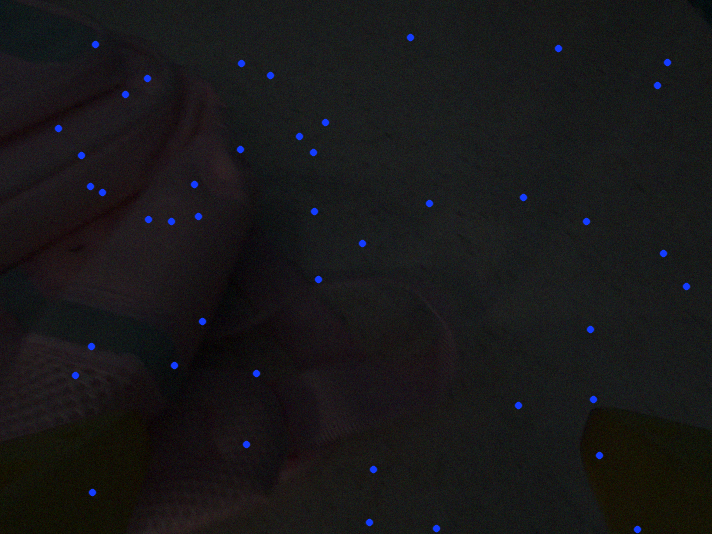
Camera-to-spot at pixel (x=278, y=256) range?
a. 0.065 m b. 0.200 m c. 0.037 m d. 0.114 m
b
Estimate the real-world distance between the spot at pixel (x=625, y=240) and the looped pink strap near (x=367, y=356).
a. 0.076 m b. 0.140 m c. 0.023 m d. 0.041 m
b
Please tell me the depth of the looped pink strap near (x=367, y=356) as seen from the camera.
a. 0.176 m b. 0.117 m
a
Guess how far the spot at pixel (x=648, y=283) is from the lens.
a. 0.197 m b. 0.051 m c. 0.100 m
a
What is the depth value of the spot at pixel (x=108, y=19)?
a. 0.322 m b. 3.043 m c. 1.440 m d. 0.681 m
a
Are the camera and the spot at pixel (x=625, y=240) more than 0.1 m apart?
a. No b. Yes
b
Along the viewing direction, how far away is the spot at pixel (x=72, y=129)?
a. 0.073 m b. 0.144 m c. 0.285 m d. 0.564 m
b
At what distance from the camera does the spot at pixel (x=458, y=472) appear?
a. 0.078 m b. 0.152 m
b
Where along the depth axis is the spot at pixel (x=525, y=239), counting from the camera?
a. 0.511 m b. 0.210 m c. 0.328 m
b
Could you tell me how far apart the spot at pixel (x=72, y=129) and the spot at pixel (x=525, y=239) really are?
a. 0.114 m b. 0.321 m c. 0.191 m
c
